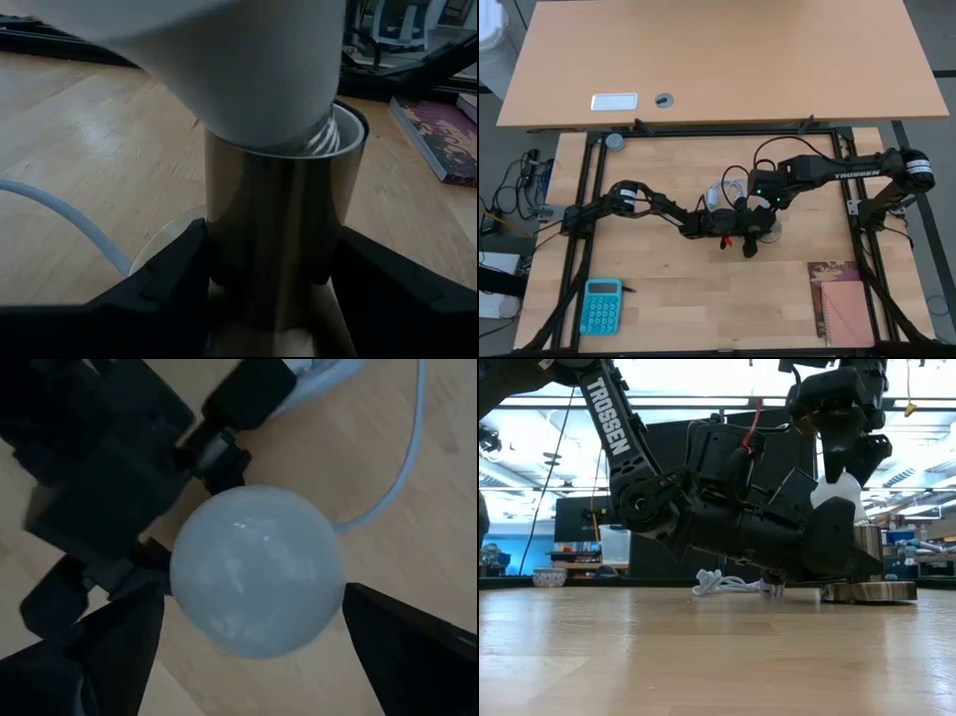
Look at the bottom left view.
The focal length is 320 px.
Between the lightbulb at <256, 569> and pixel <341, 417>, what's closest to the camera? lightbulb at <256, 569>
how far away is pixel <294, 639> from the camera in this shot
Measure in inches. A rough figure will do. 4
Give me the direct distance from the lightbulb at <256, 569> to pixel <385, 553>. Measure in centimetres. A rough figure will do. 17
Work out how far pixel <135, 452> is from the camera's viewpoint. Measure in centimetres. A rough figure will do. 10
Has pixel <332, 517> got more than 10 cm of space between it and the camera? yes
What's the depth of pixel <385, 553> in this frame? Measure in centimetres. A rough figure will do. 23
